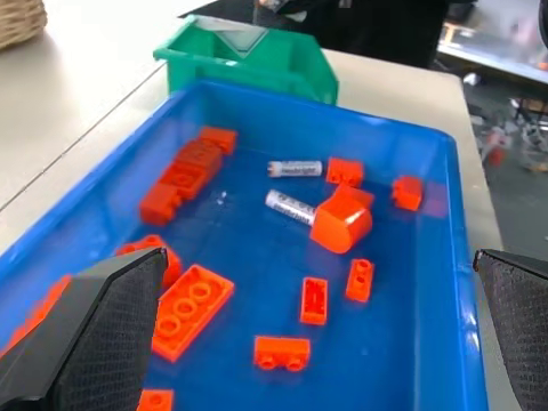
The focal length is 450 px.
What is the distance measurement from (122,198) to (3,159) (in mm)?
147

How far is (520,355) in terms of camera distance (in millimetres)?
82

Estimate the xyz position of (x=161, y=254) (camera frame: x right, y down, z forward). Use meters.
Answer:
(-0.026, 0.011, 0.102)

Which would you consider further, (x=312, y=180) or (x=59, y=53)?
(x=59, y=53)

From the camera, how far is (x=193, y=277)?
0.882 feet

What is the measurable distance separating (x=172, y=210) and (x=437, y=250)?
181 millimetres

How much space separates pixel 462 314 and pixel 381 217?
0.148 meters

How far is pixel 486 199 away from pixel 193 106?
27.4 centimetres

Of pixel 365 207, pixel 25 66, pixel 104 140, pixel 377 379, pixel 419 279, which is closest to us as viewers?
pixel 377 379

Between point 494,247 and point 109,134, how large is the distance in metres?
0.344

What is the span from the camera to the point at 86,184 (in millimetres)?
255

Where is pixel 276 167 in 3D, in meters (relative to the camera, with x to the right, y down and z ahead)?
(0.002, -0.031, 0.373)

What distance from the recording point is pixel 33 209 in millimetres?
319

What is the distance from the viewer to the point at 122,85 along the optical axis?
0.495 m

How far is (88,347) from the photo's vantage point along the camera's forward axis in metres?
0.064

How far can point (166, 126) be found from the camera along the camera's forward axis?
13.38 inches

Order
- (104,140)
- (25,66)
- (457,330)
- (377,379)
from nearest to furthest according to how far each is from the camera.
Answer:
1. (457,330)
2. (377,379)
3. (104,140)
4. (25,66)

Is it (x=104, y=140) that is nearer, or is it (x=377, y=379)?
(x=377, y=379)

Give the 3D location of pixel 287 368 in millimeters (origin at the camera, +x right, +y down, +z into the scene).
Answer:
(7, 89, 239)

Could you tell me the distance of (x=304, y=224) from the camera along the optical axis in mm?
338

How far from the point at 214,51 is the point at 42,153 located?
21.6 cm

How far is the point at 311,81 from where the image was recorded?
49.7 cm

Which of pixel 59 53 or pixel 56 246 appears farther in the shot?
pixel 59 53
